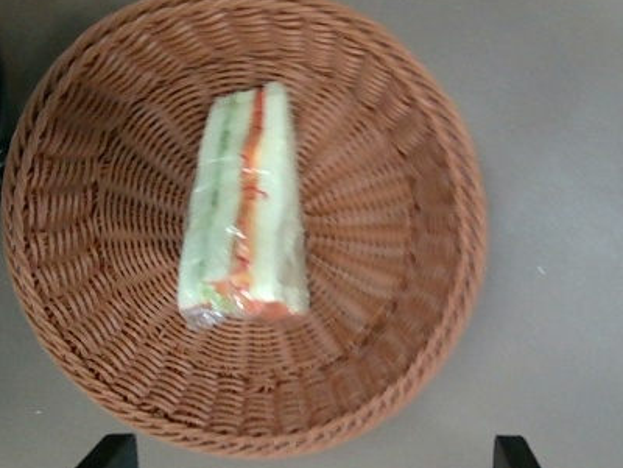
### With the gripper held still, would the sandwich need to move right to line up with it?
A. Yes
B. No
A

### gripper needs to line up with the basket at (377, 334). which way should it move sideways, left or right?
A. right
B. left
A

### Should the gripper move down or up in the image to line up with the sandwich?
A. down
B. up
B

